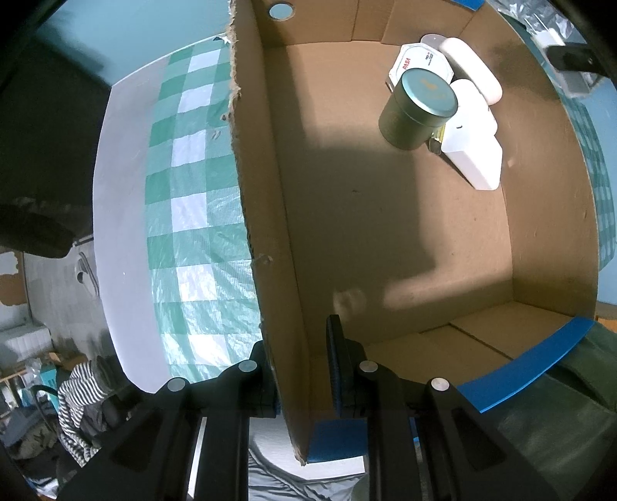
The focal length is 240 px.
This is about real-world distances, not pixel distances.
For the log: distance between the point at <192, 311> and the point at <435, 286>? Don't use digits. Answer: eight inches
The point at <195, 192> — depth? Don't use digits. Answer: seven inches
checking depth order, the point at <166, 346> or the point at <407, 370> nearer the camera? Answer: the point at <407, 370>
